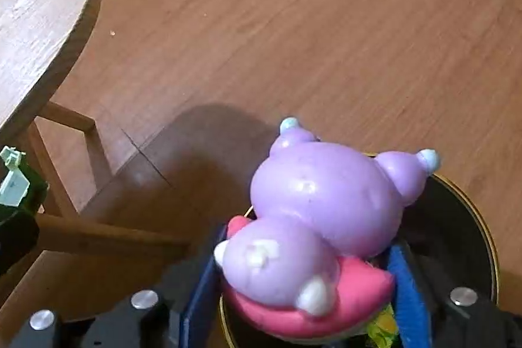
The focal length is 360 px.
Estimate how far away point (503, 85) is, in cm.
63.8
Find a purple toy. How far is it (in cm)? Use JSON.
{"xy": [324, 201], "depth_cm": 10.0}
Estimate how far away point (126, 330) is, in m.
0.065
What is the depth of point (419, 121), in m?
0.630
